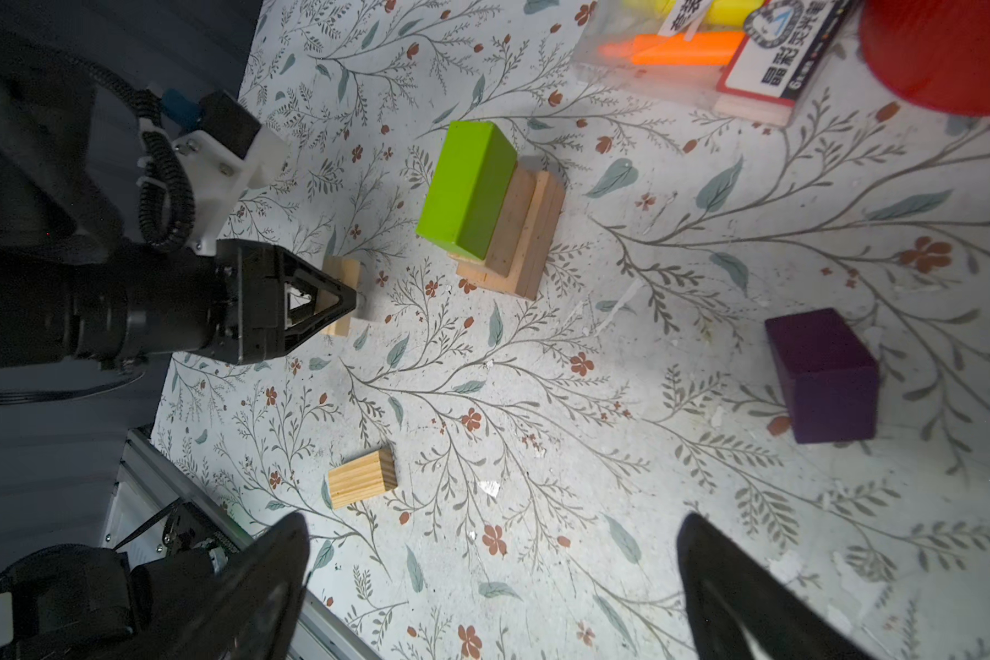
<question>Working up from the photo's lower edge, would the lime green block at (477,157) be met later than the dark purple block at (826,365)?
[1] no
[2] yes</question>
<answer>2</answer>
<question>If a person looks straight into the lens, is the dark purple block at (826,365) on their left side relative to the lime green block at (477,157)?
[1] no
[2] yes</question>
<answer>2</answer>
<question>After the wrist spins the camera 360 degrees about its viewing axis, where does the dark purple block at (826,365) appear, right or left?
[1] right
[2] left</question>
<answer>1</answer>
